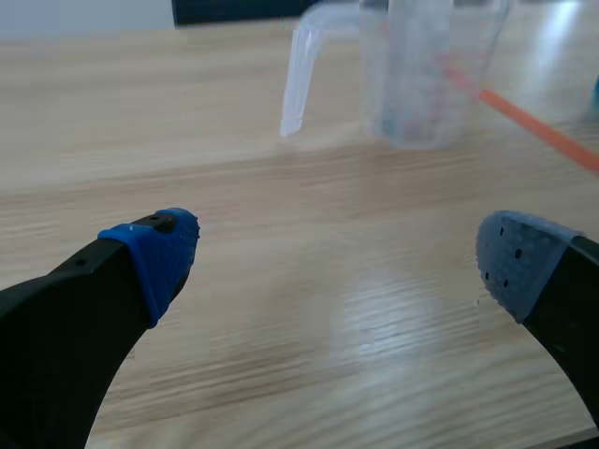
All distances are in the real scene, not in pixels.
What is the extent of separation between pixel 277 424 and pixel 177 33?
0.538 meters

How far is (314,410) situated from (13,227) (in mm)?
191

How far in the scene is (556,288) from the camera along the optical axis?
8.7cm

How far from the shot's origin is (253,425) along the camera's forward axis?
0.125m

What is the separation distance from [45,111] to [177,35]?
251 mm

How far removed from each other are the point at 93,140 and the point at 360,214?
211 millimetres

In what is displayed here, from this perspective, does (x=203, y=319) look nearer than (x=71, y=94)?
Yes

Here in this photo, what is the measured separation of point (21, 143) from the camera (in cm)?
27.4

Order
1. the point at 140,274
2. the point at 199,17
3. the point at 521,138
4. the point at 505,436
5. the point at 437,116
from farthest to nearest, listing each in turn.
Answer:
the point at 199,17
the point at 521,138
the point at 437,116
the point at 505,436
the point at 140,274

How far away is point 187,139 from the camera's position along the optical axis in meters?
0.275

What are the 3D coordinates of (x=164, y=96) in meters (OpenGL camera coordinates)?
(-0.128, 0.125, -0.339)

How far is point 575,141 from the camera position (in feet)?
0.890

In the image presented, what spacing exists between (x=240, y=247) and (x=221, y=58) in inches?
12.49

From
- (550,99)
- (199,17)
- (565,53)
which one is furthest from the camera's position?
(199,17)

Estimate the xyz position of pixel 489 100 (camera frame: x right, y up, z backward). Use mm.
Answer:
(167, 117, -326)

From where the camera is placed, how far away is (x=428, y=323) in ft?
0.509

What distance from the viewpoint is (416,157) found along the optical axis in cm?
25.5

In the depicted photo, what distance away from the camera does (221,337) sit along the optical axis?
15.0 centimetres

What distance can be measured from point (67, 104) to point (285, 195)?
0.245m

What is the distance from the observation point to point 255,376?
0.138 metres

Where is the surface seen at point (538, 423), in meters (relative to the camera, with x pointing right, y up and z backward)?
(0.081, -0.066, -0.125)

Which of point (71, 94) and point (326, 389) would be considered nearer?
point (326, 389)

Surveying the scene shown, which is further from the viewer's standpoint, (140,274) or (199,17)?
(199,17)
